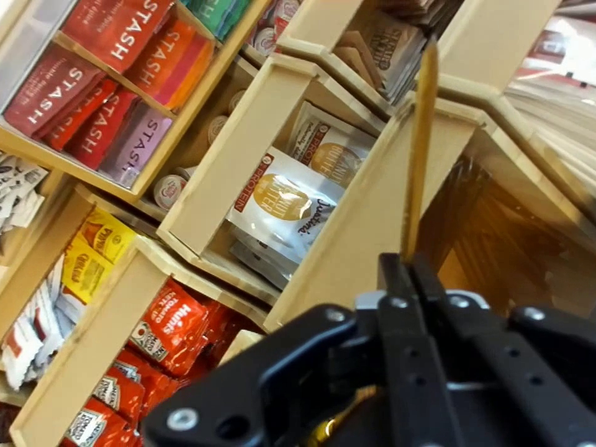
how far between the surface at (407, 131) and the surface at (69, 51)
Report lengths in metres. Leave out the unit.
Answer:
0.226
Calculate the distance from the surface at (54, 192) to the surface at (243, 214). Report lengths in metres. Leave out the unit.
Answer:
0.147
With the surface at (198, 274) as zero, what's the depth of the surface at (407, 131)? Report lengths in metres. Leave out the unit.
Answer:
-0.063
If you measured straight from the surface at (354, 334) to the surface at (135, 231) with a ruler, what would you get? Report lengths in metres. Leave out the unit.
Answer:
0.300
